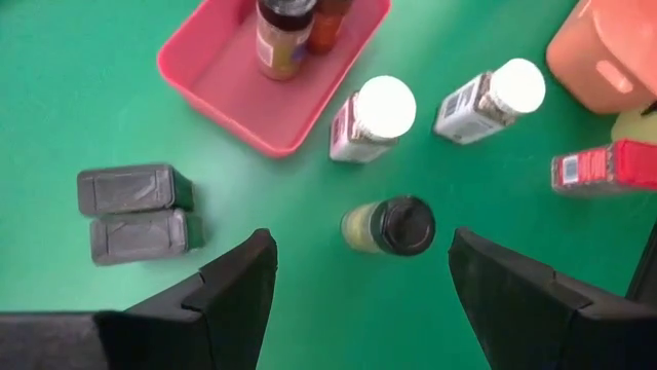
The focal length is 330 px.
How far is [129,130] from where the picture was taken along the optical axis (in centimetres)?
30.0

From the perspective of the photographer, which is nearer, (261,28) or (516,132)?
(261,28)

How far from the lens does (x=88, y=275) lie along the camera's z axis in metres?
0.279

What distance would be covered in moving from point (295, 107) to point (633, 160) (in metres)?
0.342

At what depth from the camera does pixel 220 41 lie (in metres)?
0.315

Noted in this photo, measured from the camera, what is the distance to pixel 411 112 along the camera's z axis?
0.811 feet

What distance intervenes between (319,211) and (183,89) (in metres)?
0.162

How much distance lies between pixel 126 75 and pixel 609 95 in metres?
0.520

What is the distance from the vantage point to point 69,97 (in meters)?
0.292

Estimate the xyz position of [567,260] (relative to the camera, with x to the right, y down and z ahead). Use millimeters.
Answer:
(282, 86, 393)

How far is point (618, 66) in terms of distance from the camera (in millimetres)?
350

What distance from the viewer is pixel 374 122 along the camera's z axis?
0.240m

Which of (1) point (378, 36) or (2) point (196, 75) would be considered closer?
(2) point (196, 75)

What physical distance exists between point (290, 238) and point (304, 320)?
78mm

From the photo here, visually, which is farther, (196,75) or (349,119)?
(196,75)

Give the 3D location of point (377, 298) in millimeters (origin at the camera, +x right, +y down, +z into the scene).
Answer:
(46, 111, 335)

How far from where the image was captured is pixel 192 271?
29.9 centimetres
